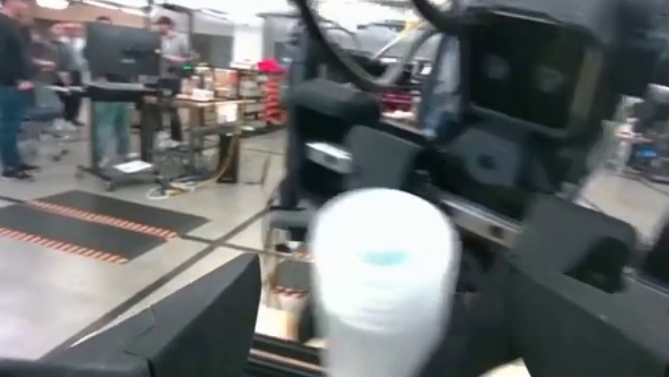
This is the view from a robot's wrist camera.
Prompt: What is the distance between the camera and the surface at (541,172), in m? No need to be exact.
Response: Measured from the camera, the surface at (541,172) is 0.16 m away.

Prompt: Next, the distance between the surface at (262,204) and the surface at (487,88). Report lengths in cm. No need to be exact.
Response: distance from the surface at (262,204) to the surface at (487,88) is roughly 393 cm

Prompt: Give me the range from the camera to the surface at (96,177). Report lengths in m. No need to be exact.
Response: Looking through the camera, the surface at (96,177) is about 4.20 m away.

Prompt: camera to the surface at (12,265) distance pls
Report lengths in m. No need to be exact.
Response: The z-distance from the camera to the surface at (12,265) is 2.49 m.

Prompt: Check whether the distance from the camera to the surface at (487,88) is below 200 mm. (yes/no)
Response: Yes.

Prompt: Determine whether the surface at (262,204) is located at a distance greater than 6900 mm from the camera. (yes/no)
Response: No.

